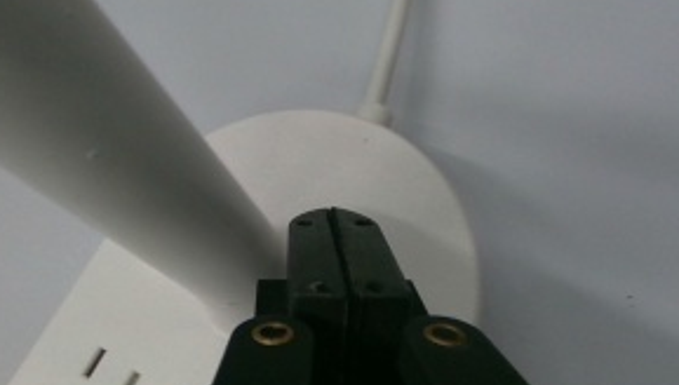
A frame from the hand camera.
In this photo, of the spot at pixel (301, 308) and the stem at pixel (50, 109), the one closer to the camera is the stem at pixel (50, 109).
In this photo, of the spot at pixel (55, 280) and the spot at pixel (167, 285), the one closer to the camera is the spot at pixel (167, 285).
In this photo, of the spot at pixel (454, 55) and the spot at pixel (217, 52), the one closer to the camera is the spot at pixel (454, 55).
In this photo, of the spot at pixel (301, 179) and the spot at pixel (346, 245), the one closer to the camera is the spot at pixel (346, 245).
